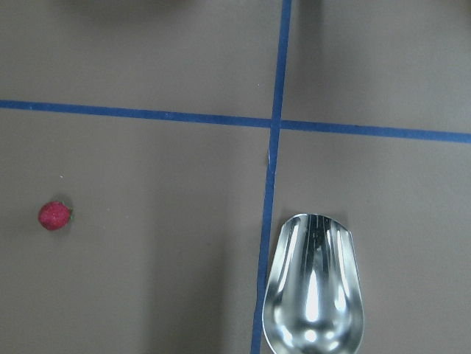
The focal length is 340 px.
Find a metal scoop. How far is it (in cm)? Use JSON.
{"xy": [313, 305], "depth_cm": 34.0}
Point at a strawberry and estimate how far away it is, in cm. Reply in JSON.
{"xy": [54, 215], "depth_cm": 36.7}
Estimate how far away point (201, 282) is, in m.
0.377
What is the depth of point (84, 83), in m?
0.394
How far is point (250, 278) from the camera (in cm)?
37.3
